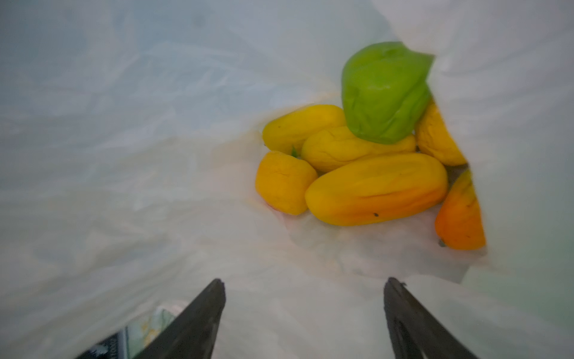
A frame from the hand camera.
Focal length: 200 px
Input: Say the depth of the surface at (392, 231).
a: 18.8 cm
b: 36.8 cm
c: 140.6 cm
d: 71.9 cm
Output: a
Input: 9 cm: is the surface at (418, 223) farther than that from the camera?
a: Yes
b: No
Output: a
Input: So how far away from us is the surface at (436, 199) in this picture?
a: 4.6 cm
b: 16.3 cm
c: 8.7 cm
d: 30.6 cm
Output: b
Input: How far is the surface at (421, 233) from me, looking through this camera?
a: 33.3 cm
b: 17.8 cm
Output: b
